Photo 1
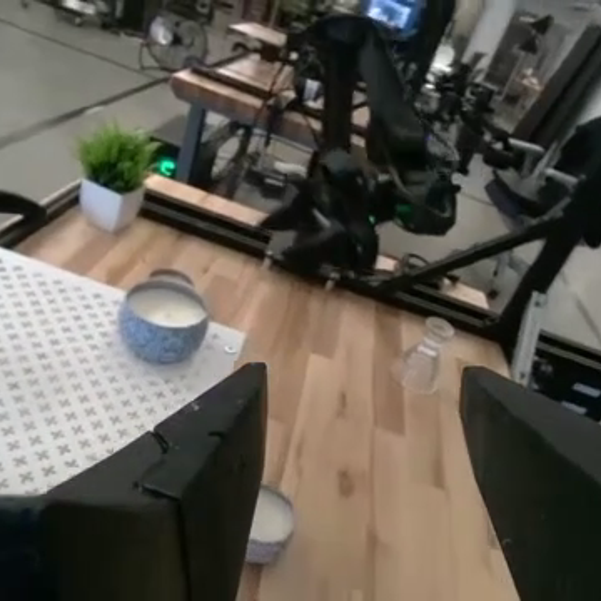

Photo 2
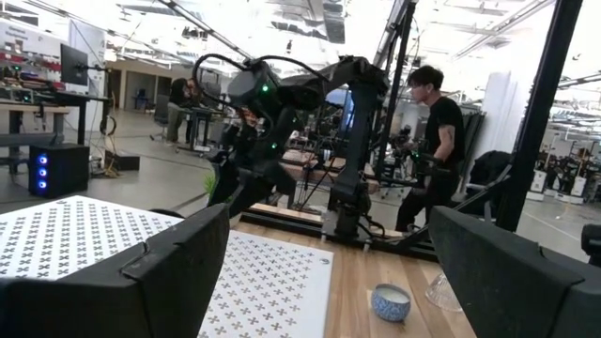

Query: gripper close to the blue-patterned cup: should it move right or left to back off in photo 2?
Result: left
